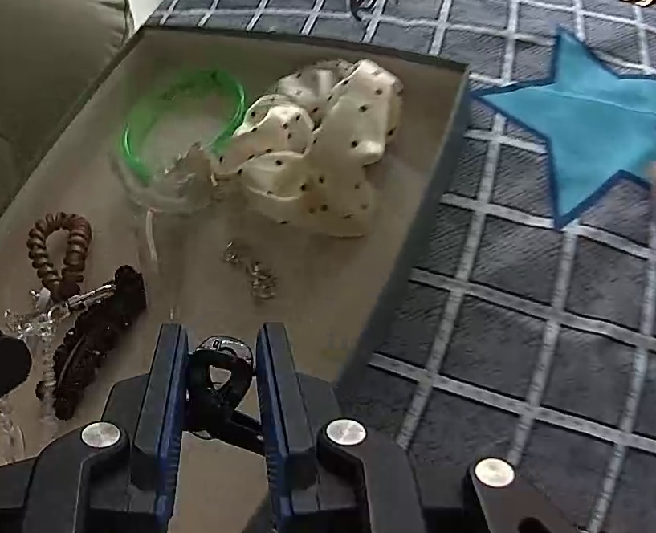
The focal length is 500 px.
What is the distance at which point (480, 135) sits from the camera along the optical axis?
227mm

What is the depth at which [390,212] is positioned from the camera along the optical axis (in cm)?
21.6

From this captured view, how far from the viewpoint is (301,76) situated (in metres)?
0.234

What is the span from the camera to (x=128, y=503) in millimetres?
66

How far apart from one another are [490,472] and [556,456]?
0.109 m

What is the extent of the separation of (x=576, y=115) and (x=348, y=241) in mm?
135

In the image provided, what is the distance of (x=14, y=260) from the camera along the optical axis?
0.242 metres

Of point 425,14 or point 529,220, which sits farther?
point 425,14

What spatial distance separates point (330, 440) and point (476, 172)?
168 mm

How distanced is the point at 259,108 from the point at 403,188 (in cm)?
7.8

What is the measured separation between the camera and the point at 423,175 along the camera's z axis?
0.719 feet

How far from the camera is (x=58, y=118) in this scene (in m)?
0.481

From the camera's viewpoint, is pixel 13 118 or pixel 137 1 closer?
pixel 13 118

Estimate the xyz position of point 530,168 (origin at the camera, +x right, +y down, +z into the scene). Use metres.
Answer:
(0.096, -0.042, 0.215)

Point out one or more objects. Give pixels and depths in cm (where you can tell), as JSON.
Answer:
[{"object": "shallow beige tray", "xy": [441, 143]}, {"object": "grey checked cloth", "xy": [593, 351], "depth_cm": 17.5}]

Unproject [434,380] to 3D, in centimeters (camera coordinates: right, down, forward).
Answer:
(4.2, 4.4, 18.5)

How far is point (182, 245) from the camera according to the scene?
22.8cm

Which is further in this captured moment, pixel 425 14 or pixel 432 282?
pixel 425 14
